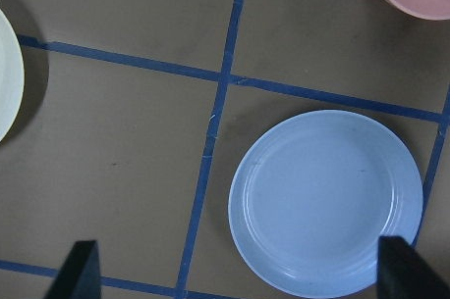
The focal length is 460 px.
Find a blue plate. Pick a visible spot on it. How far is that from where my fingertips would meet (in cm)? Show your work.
Where the fingertips would meet: pixel (235, 248), depth ~ 16.0 cm
Blue plate: pixel (327, 182), depth ~ 48.6 cm
Ahead = object depth - fingertip depth = 48.6 - 16.0 = 32.6 cm
Right of the fingertips ~ 12.2 cm
Down from the fingertips ~ 4.7 cm
Total distance = sqrt(ahead**2 + right**2 + down**2) = sqrt(32.6**2 + 12.2**2 + 4.7**2) = 35.1 cm
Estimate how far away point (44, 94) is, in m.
0.466
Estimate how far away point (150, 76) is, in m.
0.468
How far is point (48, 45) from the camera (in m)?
0.460
